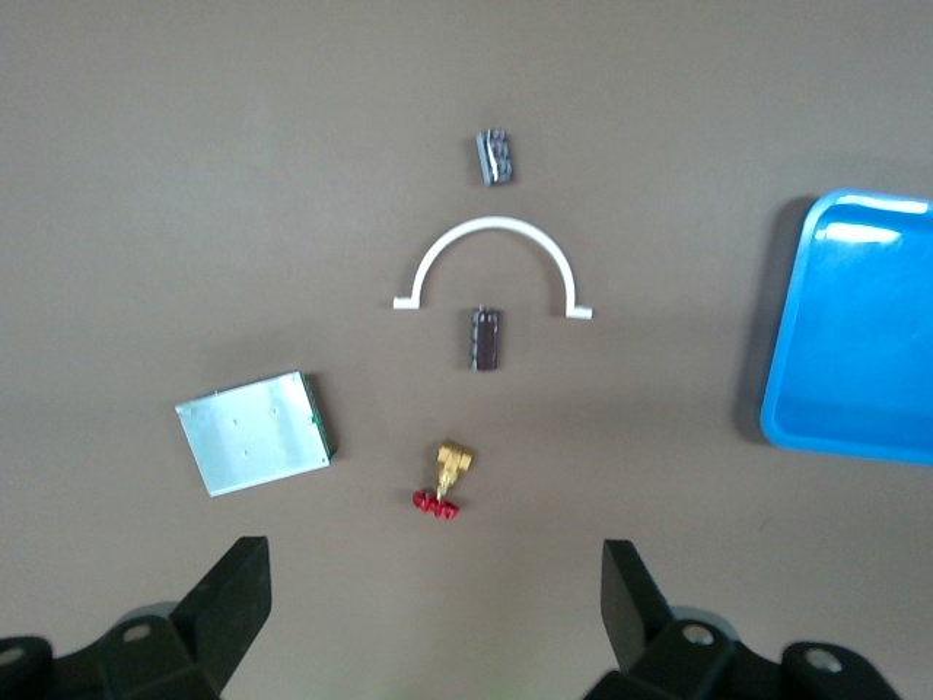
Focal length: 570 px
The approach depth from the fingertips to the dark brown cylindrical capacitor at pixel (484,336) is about 41 cm.
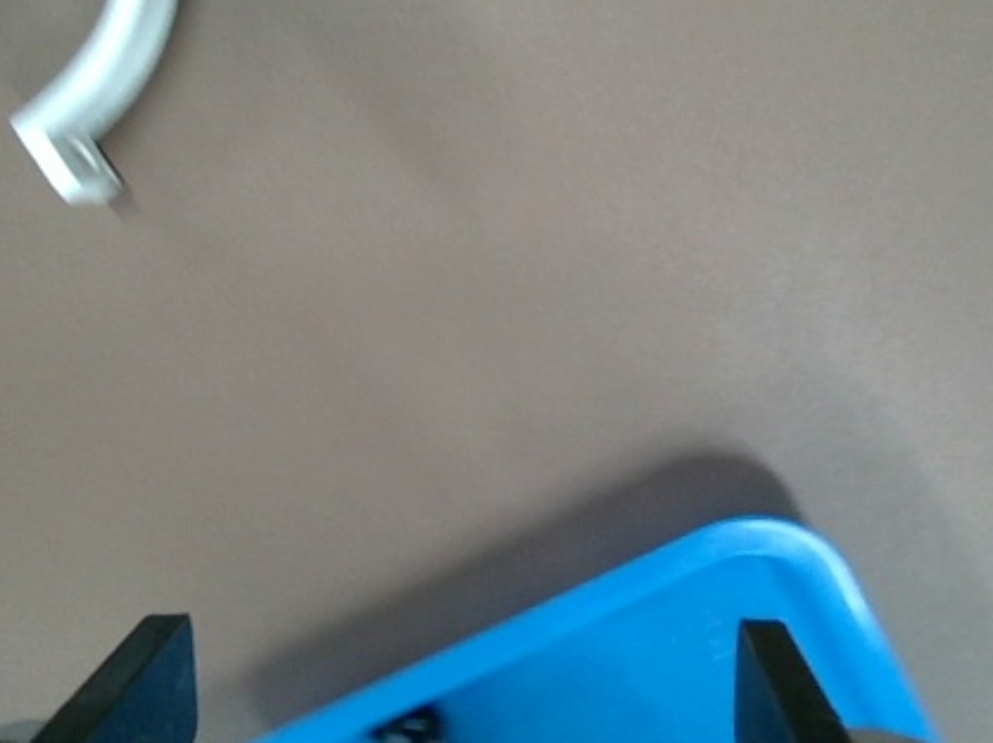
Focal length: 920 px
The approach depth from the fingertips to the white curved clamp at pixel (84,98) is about 12 cm.
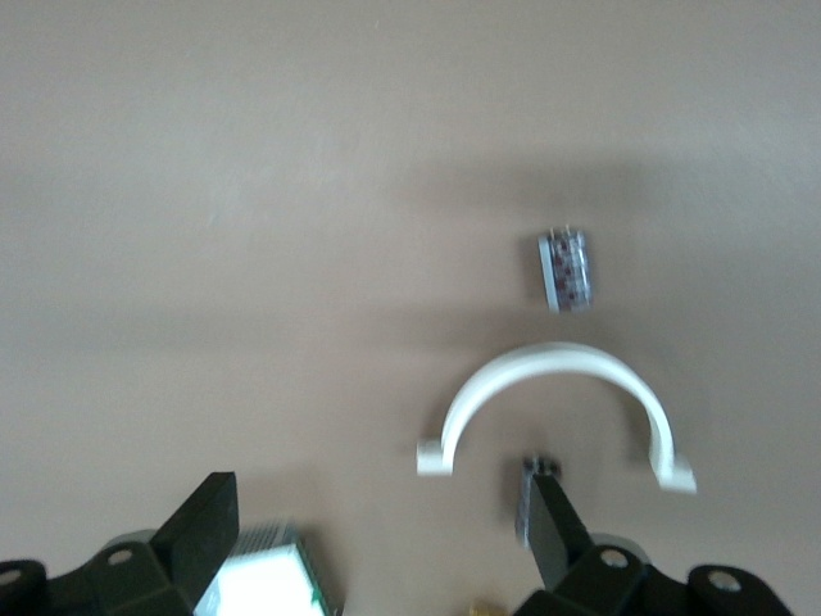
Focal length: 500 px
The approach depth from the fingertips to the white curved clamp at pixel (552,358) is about 17 cm.
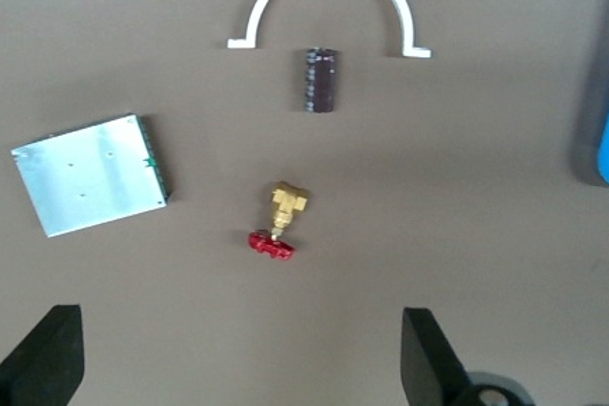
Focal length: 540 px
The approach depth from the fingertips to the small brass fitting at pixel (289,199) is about 40 cm.
